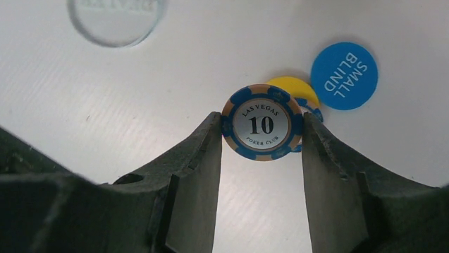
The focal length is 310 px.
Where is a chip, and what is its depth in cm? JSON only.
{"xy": [263, 119], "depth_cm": 14.0}
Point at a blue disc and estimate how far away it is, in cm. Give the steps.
Position in the image: (344, 75)
Edge pixels: (311, 76), (378, 76)
Apparent size = 378 - 311 = 67 px
Real size: about 5.0 cm
Distance = focal length * real size / apparent size = 310 * 5.0 / 67 = 23.1 cm
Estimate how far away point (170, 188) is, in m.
0.063
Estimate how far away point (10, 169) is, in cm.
22.2
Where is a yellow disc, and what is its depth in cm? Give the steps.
Position in the image: (296, 86)
Edge pixels: (276, 78), (318, 98)
Apparent size = sqrt((318 - 276)^2 + (98 - 78)^2) = 47 px
Real size: about 3.4 cm
Distance = focal length * real size / apparent size = 310 * 3.4 / 47 = 22.4 cm
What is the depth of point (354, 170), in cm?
7.9
